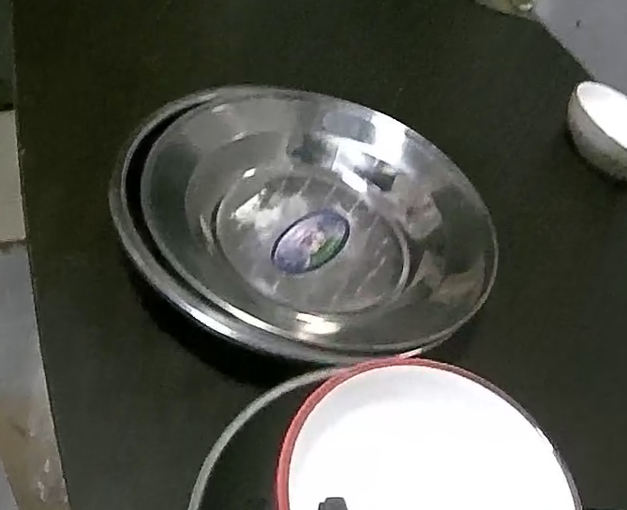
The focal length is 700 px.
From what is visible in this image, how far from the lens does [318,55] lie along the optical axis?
0.46 metres

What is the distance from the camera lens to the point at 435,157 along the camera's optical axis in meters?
0.35

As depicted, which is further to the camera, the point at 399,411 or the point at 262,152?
the point at 262,152

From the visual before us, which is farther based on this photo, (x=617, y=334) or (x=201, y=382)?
(x=617, y=334)

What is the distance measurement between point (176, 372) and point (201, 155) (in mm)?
108

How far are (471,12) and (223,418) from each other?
485mm

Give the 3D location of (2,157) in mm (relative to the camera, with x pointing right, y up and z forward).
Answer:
(-639, 217, 1343)

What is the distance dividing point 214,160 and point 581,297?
0.21 m

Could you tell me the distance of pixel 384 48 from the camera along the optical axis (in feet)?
1.63

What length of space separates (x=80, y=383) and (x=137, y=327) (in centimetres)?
3.5

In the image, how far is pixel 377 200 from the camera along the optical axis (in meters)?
0.35

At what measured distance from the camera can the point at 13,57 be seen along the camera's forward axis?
370 mm

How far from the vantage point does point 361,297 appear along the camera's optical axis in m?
0.30

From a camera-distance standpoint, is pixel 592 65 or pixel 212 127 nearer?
pixel 212 127

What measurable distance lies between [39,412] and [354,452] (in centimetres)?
57.3

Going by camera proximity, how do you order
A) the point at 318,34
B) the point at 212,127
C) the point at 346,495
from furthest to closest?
the point at 318,34 → the point at 212,127 → the point at 346,495

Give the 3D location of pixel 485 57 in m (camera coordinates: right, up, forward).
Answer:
(0.139, 0.163, 0.544)

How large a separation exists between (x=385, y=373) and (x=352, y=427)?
0.02 metres

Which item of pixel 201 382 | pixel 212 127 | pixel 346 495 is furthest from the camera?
pixel 212 127

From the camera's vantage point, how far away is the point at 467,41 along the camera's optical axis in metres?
0.55

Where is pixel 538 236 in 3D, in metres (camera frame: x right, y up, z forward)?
(0.132, 0.013, 0.397)

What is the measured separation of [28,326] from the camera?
43.98 inches

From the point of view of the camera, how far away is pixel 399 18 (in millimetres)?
545
